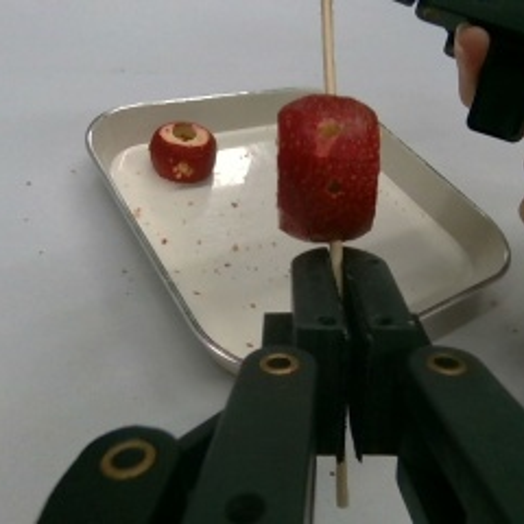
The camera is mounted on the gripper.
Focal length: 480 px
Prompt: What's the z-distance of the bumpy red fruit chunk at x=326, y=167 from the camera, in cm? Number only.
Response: 7.9

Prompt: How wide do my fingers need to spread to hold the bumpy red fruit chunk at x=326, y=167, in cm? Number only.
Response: 1.8

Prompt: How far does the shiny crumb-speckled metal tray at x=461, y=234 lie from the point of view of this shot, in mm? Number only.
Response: 227

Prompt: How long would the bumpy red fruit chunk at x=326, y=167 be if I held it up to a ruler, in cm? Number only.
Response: 2.6

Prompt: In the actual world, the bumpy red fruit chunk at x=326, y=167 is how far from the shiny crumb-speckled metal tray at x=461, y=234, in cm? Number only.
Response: 16.7

